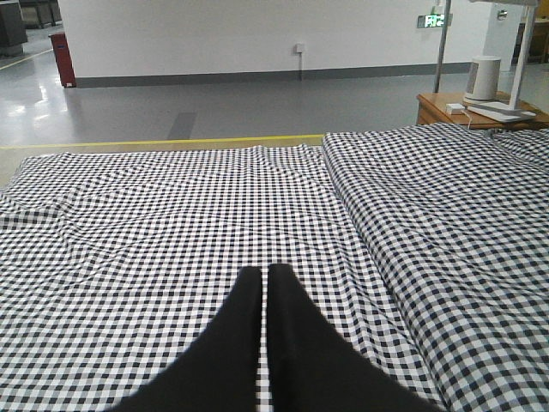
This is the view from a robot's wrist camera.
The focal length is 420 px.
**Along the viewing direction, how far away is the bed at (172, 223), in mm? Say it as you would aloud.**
One thousand forty-four millimetres

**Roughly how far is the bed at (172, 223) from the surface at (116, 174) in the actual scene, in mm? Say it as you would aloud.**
Three hundred eighty-one millimetres

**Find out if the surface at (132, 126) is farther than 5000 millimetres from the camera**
No

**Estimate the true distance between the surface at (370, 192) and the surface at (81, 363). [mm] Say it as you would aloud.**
Six hundred ninety-four millimetres

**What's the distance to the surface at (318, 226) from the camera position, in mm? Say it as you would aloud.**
One thousand ten millimetres

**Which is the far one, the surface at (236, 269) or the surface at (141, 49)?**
The surface at (141, 49)

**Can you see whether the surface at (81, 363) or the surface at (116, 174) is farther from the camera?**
The surface at (116, 174)

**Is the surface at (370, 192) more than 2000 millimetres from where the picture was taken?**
No

